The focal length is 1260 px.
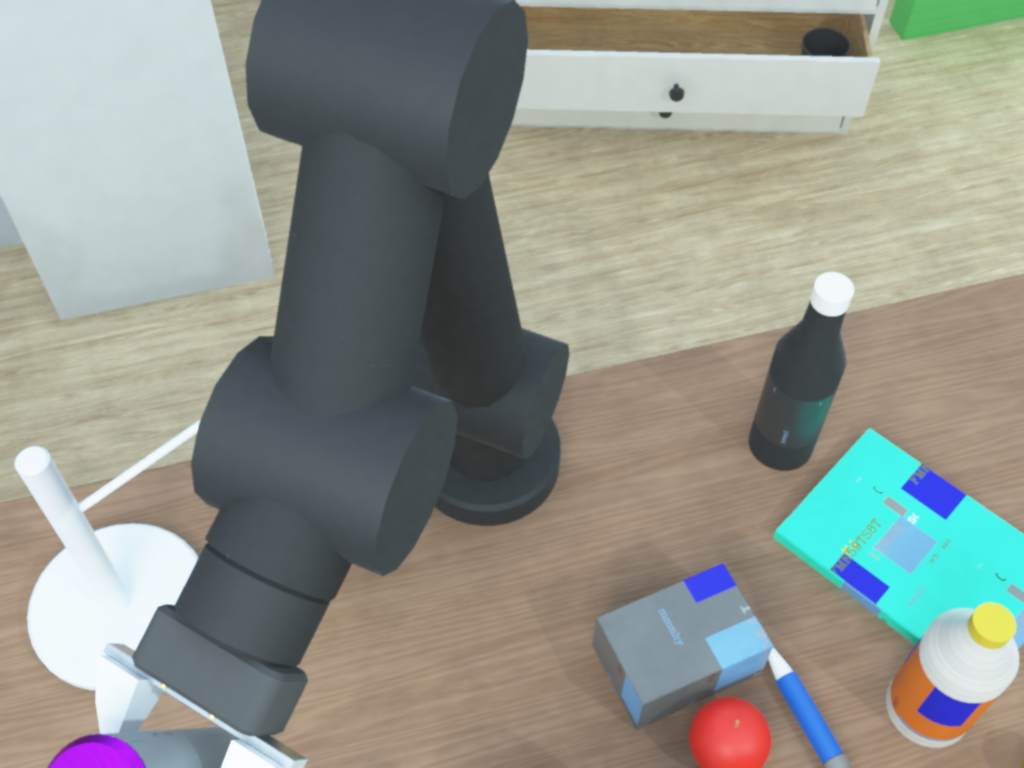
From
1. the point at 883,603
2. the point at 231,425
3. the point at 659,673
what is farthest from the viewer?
the point at 883,603

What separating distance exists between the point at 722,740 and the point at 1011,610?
29.3 centimetres

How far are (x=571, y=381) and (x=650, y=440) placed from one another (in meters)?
0.098

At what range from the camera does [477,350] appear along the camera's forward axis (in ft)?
2.921

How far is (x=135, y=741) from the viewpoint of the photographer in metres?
0.635

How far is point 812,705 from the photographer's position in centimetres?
101.0

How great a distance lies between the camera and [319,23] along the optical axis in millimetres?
599

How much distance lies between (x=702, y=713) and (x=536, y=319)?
1272 mm

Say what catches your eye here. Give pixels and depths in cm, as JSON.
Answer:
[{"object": "book", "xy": [906, 540], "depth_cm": 109.8}, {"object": "bottle", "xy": [954, 674], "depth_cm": 91.2}]

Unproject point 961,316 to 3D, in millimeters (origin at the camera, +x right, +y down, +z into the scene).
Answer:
(448, -67, 1254)

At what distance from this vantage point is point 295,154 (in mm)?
2410

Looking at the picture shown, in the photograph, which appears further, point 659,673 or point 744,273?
point 744,273

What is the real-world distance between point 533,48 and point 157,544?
150.5cm

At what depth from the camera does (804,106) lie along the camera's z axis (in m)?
2.230

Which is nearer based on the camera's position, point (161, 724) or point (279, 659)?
point (279, 659)

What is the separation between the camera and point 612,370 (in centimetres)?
121.5

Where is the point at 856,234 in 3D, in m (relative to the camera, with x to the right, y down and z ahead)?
(0.630, -0.274, 2.303)

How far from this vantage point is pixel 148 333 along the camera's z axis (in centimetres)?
216.9
